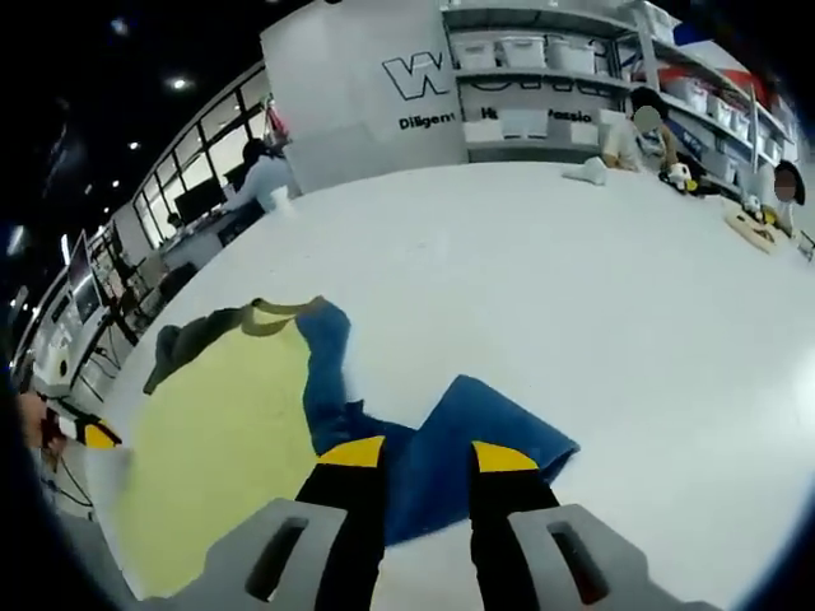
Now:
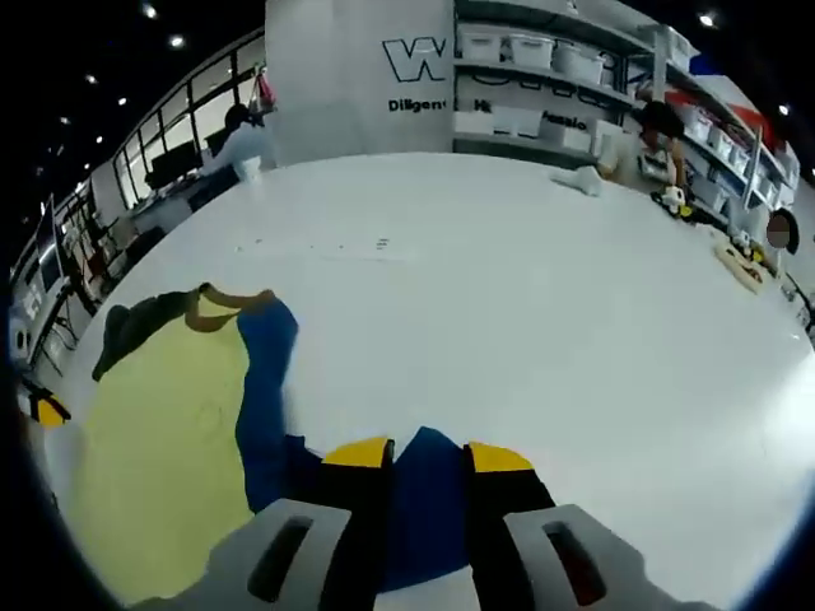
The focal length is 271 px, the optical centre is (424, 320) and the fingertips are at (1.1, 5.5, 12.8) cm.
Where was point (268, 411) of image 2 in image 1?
[332, 394]
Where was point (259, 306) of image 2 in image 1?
[313, 309]
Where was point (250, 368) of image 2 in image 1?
[312, 358]
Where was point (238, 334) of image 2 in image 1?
[298, 332]
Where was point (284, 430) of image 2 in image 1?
[347, 402]
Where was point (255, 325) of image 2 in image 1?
[312, 324]
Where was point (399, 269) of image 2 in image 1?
[435, 268]
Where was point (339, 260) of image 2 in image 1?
[380, 265]
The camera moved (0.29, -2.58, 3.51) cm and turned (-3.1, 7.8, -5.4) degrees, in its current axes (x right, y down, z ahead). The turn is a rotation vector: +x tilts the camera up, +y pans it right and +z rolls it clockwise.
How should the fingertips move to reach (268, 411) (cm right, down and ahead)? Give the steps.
Match in image 1: (332, 394)
Lens distortion: too large to triangulate
Estimated depth ~ 13.9 cm
Right of the camera ~ -9.6 cm
Down from the camera ~ 5.6 cm
Offset = (right, down, depth) - fingertips = (-9.6, 5.6, 13.9) - (1.1, 5.5, 12.8) = (-10.7, 0.1, 1.1) cm
Between the fingers? no
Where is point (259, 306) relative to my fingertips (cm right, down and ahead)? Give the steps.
Match in image 1: (313, 309)
Lens distortion: large, but it has little effect on this depth
With the camera's turn undone = (313, 309) rotated by (3.1, -7.8, 5.4) degrees = (269, 280)
Parallax in y = 280 - 306 = -26 px
Pixels from centre = 280 - 320 = -40 px
Depth = (focal length * move down - pixels from centre * move ahead) / parallax = (271 * (-2.58) - (-40) * 3.51) / (-26) = (-699.18 - (-140.4)) / (-26) = -558.78 / (-26) = 21.5 cm
Right of the camera ~ -15.2 cm
Down from the camera ~ -1.3 cm
Offset = (right, down, depth) - fingertips = (-15.2, -1.3, 21.5) - (1.1, 5.5, 12.8) = (-16.3, -6.8, 8.7) cm
Between the fingers? no
